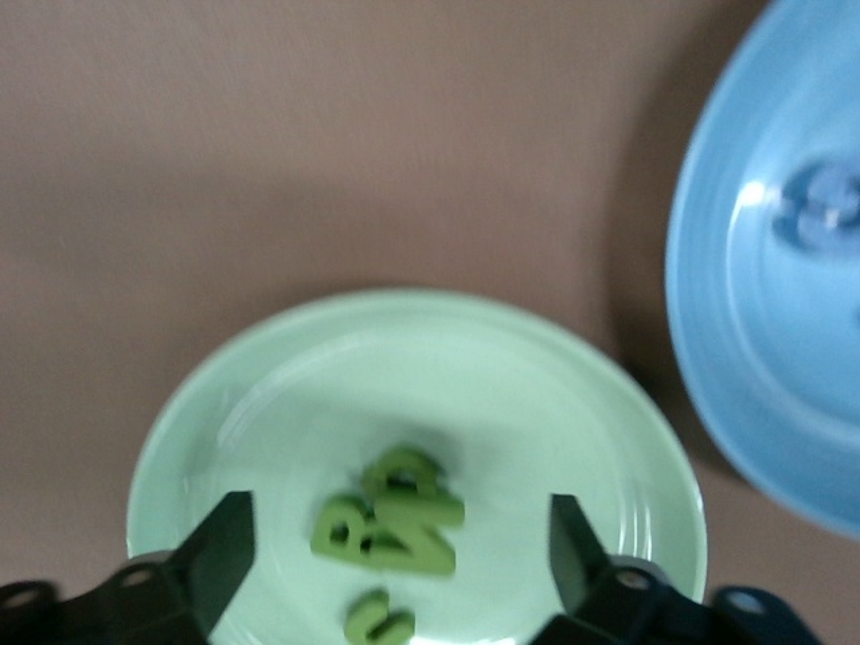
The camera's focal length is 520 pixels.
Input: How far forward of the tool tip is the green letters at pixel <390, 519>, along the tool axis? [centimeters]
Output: 1.9 centimeters
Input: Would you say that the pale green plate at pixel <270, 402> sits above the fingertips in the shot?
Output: Yes
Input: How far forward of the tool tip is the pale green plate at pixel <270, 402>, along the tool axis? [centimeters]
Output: 2.5 centimeters
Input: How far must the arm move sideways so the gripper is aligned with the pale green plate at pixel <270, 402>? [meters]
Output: Left by 0.048 meters
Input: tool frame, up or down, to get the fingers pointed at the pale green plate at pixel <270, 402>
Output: Up
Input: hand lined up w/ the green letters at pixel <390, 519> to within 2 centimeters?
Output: Yes
